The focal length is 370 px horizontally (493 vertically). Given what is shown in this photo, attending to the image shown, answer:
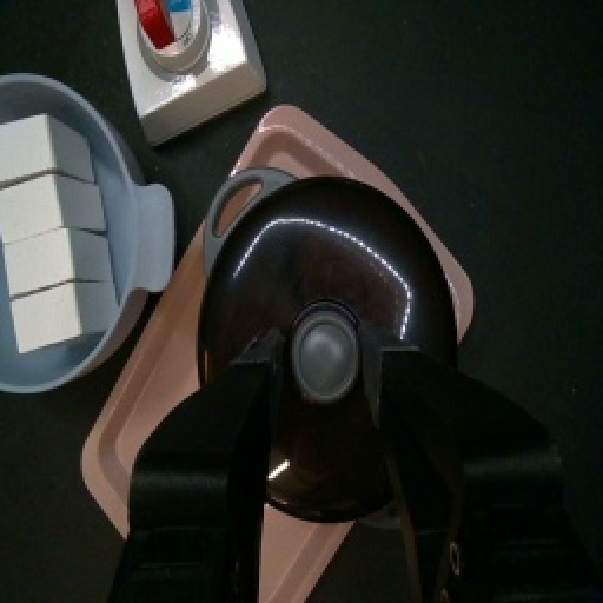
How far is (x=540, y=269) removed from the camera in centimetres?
23.0

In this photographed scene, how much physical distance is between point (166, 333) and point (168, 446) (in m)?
0.196

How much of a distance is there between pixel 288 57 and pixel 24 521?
1.053 feet

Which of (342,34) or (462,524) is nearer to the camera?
(462,524)

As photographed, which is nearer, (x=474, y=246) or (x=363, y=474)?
(x=363, y=474)

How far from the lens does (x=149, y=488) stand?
0.071m

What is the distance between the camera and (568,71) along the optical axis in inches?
9.01

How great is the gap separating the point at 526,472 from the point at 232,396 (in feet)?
0.217

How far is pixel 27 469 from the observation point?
27.7 centimetres

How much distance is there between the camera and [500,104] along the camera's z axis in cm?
23.4

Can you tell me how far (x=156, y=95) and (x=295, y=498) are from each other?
0.196m

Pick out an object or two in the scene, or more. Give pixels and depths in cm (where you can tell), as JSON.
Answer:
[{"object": "black pot lid", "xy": [316, 330]}, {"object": "plate", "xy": [166, 387], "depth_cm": 26.2}]

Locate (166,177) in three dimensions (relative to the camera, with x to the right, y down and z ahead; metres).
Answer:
(-0.096, -0.066, 0.261)

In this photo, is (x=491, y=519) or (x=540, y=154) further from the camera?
(x=540, y=154)

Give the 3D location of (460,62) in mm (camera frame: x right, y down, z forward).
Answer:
(103, -117, 237)

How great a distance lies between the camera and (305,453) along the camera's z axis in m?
0.156

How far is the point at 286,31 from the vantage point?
0.824 ft

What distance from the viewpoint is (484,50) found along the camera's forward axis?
0.235 meters
